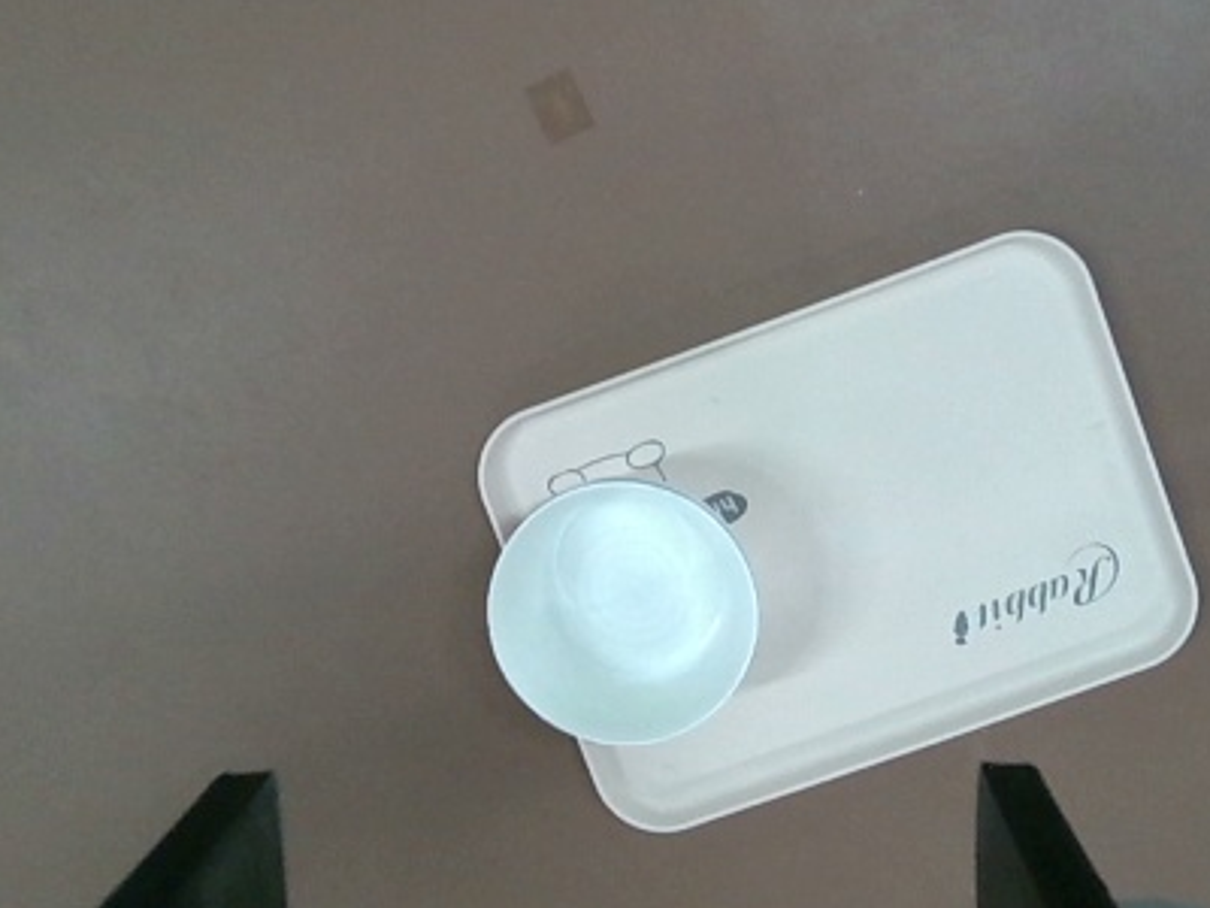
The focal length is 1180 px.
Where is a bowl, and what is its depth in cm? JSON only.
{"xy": [624, 615], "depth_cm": 55.4}
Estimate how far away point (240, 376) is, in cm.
56.9
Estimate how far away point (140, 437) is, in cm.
57.4
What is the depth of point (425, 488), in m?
0.571
